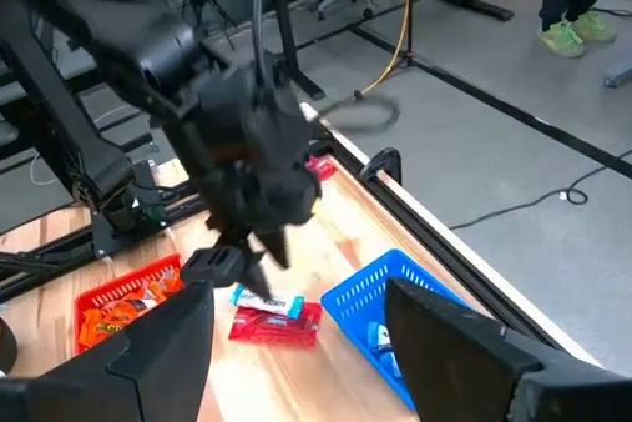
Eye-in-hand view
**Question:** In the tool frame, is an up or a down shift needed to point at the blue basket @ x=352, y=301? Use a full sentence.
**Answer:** For pointing at the blue basket @ x=352, y=301, the required vertical shift in the gripper's frame is down.

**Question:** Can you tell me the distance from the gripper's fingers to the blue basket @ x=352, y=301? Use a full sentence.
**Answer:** Measured from the fingertips, the blue basket @ x=352, y=301 is 385 mm away.

